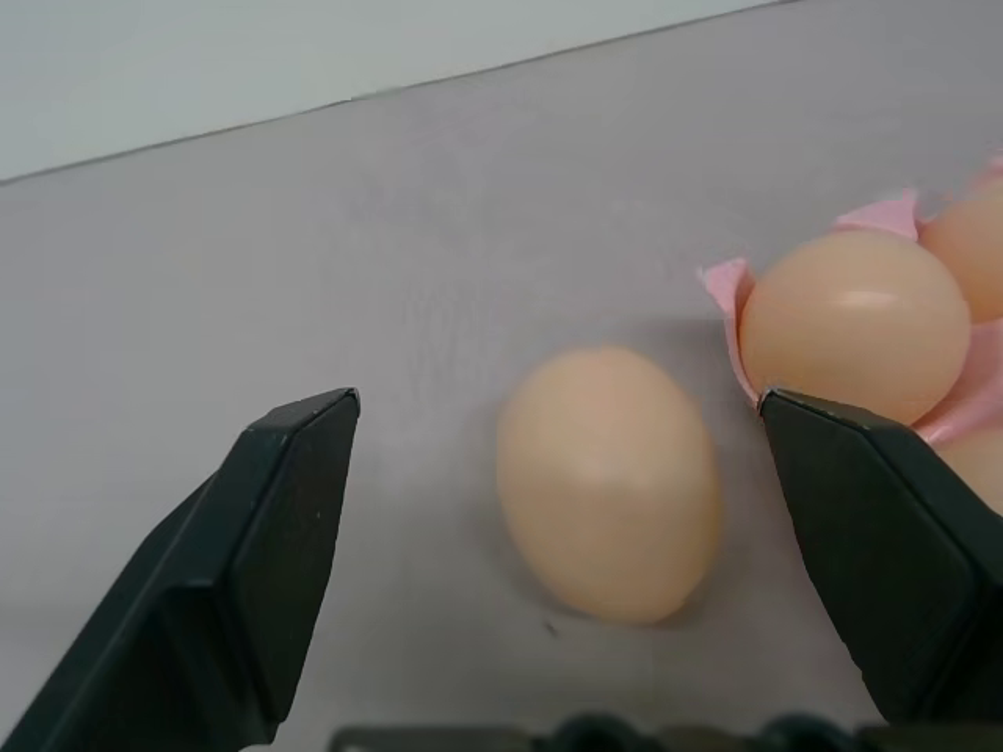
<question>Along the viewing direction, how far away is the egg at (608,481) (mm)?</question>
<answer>93 mm.</answer>
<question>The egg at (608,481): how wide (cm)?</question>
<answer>3.5 cm.</answer>
